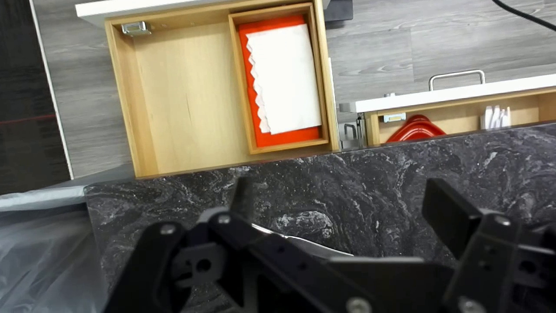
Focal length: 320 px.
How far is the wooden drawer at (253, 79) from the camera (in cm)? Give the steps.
Physical size ≈ 38.4 cm
Endpoints: (120, 98), (329, 69)
Size in the image = sqrt((329 - 120)^2 + (98 - 69)^2) = 211 px
Distance from the camera = focal length * physical size / size in the image = 320 * 38.4 / 211 = 58.2 cm
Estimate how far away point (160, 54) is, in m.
0.637
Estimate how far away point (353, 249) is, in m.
0.539
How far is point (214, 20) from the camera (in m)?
0.608
